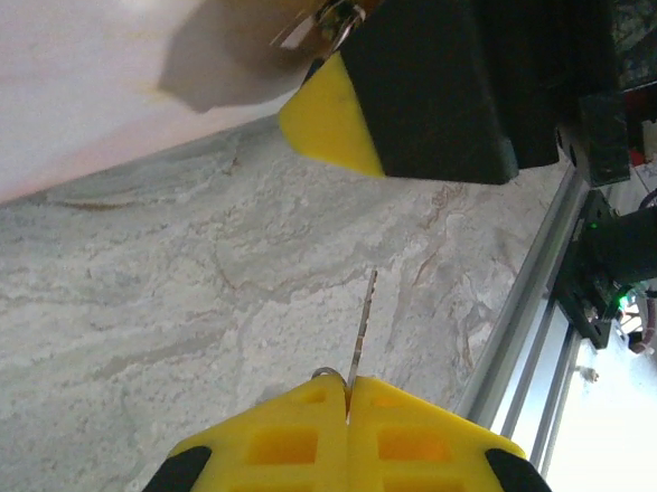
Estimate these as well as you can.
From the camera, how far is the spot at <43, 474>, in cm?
Estimated at 12.6 centimeters.

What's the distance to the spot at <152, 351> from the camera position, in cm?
Close to 15.4 centimeters.

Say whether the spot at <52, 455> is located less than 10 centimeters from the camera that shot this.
No

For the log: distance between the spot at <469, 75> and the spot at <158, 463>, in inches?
About 5.8 inches.

